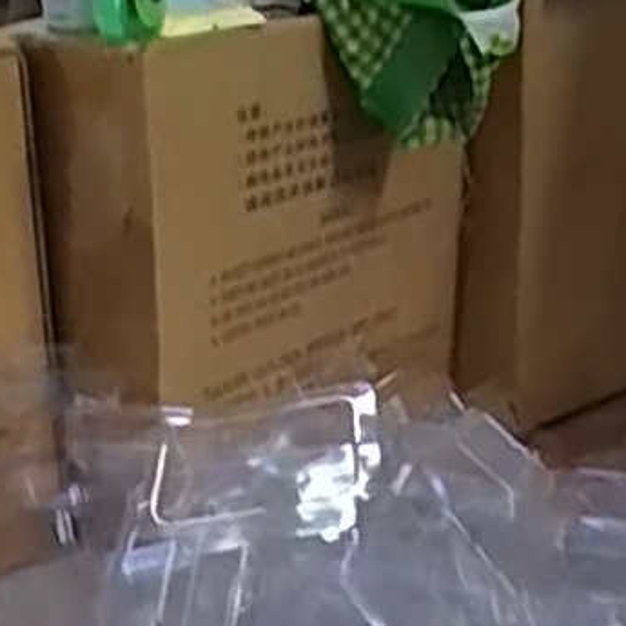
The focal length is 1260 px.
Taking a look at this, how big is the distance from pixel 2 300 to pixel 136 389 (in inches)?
3.26

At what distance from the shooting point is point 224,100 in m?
0.609

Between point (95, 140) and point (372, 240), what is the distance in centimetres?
20.3

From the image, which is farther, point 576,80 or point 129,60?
point 576,80

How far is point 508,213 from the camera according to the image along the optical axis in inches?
31.77

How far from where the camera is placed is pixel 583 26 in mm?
786

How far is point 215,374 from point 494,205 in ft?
0.795

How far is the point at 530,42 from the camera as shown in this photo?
0.771 m

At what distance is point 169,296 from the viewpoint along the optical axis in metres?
0.615

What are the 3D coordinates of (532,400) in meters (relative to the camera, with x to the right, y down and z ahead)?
(0.146, 0.058, 0.850)

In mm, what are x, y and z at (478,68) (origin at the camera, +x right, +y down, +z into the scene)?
(85, -126, 660)

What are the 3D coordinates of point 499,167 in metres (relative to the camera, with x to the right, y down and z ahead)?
(0.116, -0.090, 0.795)

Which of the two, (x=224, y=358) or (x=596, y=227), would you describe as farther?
(x=596, y=227)

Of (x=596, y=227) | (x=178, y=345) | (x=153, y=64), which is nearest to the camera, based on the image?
(x=153, y=64)

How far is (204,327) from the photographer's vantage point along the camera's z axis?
25.42 inches

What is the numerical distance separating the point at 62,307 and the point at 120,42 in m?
0.144

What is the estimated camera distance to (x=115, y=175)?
1.956 feet

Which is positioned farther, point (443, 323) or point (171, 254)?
point (443, 323)

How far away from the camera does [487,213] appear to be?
80.9cm

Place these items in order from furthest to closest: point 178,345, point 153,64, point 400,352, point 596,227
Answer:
point 596,227 → point 400,352 → point 178,345 → point 153,64

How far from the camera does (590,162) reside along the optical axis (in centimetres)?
84.7

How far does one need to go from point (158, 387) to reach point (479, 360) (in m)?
0.287

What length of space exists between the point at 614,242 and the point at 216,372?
350 millimetres
